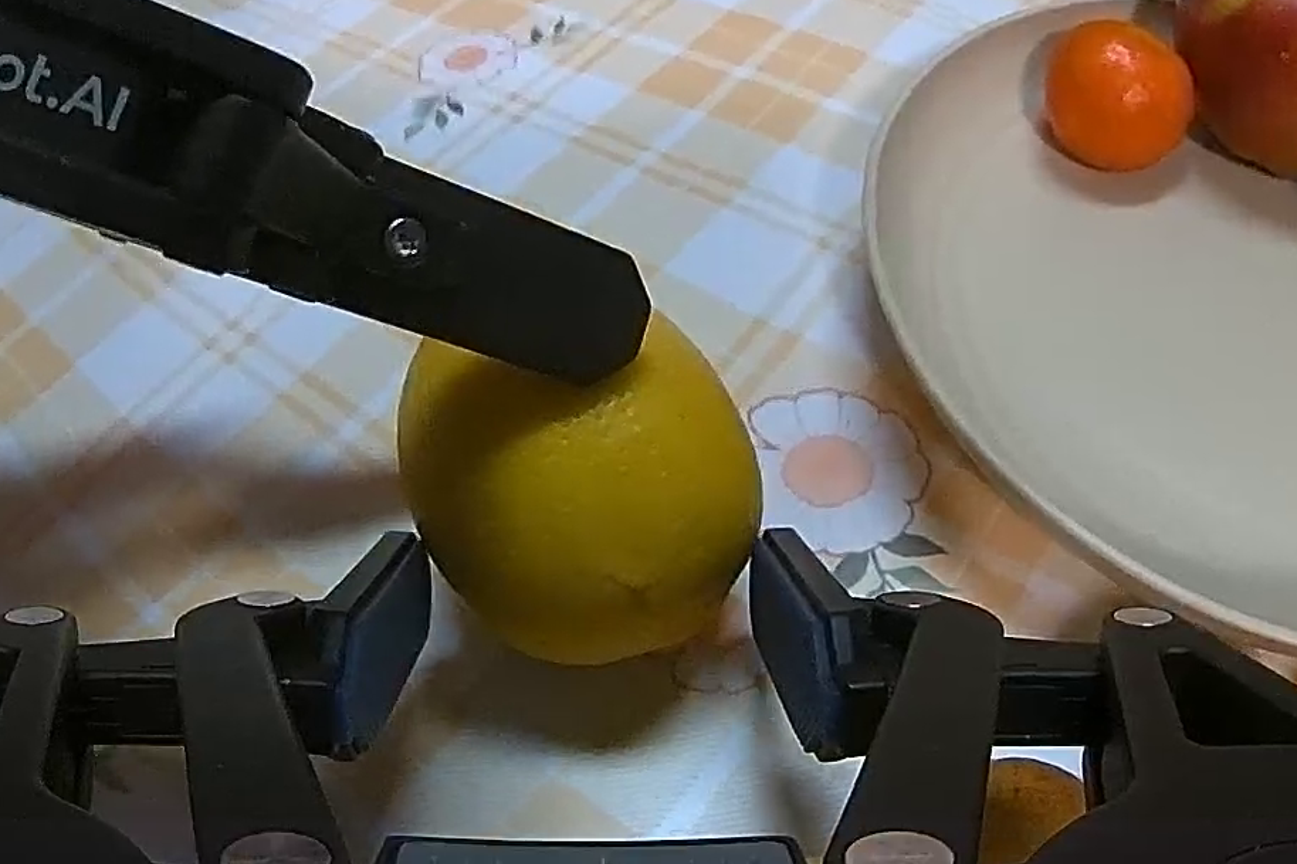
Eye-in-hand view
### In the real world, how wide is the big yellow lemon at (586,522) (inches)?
1.8 inches.

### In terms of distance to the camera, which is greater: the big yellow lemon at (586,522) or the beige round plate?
The beige round plate.

